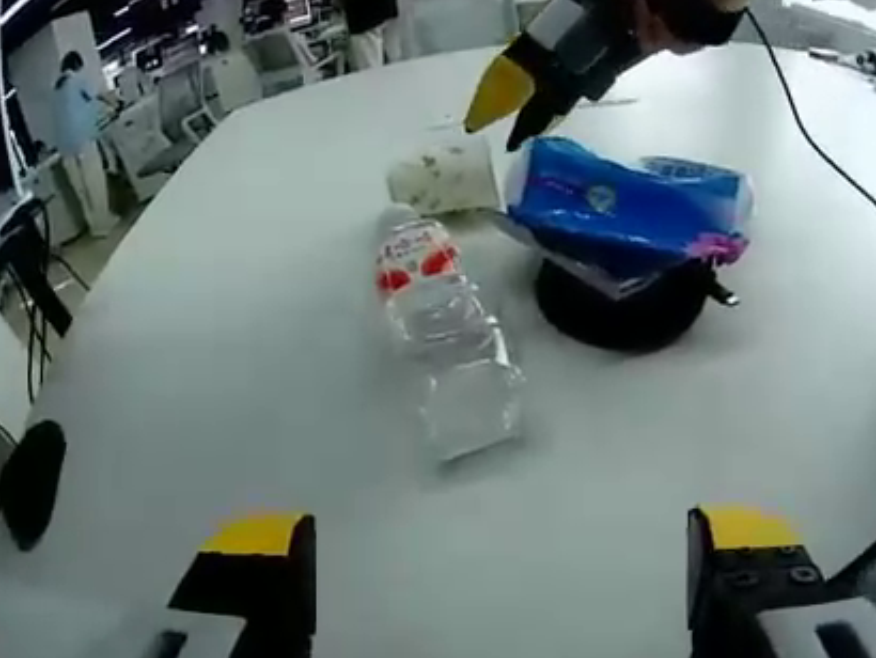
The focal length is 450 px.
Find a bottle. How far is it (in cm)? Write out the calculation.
Location: (441, 327)
Edges: (395, 342), (485, 311)
Span in the image = sqrt((485 - 395)^2 + (342 - 311)^2) = 95 px
Real span: about 4.5 cm
Distance = focal length * real span / span in the image = 450 * 4.5 / 95 = 21.3 cm
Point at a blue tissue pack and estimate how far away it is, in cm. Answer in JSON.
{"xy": [661, 214], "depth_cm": 24.3}
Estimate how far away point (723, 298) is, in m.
0.23
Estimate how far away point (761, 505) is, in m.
0.17
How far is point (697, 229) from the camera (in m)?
0.23
